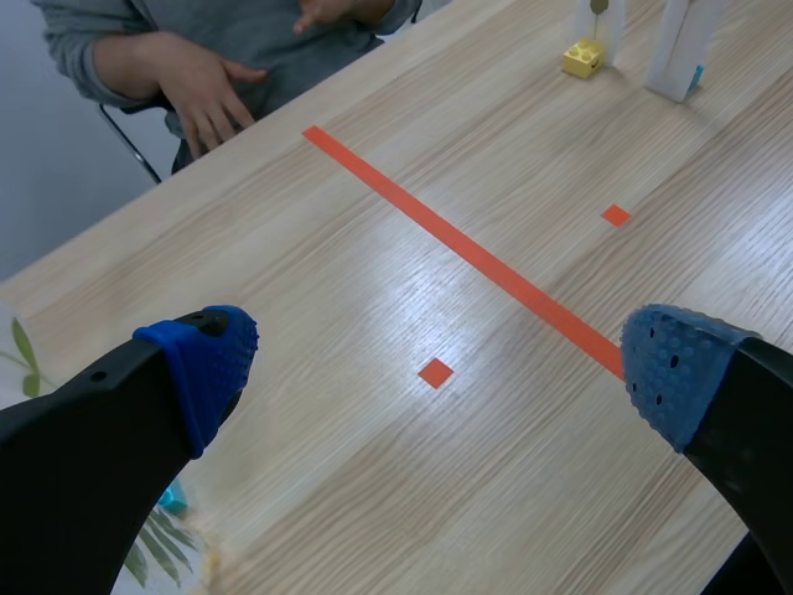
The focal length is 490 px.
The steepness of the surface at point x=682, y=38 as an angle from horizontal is 90°.
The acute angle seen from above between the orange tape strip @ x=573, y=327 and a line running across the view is 49°.
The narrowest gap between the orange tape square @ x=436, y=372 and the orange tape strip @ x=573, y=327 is 82 mm.
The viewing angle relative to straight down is 33°.
